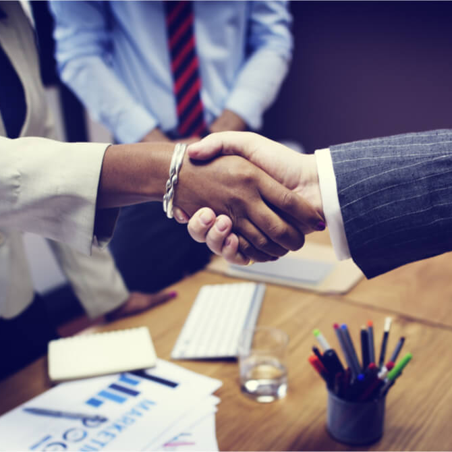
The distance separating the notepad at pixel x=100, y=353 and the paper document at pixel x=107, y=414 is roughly 3.8 inches.
